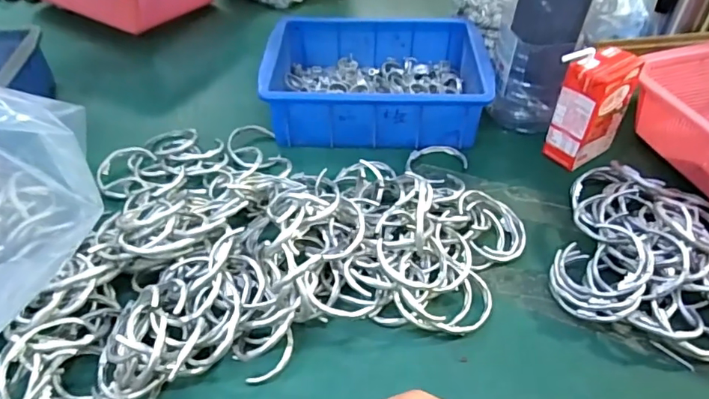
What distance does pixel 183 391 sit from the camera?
1.148 feet

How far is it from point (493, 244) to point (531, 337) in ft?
0.31

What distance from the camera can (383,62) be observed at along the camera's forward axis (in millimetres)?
629

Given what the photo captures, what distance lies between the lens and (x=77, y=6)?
0.74 metres

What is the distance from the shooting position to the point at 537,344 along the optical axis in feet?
1.22

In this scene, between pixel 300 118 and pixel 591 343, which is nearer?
pixel 591 343

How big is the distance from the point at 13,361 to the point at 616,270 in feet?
1.50

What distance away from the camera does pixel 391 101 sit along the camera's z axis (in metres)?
0.50

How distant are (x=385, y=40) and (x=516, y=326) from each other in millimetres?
391

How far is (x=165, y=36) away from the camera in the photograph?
742 millimetres

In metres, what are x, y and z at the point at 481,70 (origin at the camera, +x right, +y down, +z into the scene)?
(0.137, -0.139, 0.523)

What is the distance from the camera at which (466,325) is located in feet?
1.25

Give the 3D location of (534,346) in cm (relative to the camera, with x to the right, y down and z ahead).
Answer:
(13.8, 11.2, 37.0)

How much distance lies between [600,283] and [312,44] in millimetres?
436

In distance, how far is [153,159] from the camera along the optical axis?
0.52m

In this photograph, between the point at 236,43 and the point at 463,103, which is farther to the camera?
the point at 236,43

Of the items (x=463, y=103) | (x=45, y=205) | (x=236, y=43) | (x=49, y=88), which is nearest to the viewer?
(x=45, y=205)

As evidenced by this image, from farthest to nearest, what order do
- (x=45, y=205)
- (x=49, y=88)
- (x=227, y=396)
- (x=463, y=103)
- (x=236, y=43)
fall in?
(x=236, y=43) > (x=49, y=88) > (x=463, y=103) > (x=45, y=205) > (x=227, y=396)

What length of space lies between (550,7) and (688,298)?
30.8cm

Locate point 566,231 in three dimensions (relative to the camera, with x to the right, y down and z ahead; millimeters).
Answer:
(196, 29, 449)

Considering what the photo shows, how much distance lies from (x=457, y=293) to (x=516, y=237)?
0.09 m

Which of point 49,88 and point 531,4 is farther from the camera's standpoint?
point 49,88

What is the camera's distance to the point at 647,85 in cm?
48.4
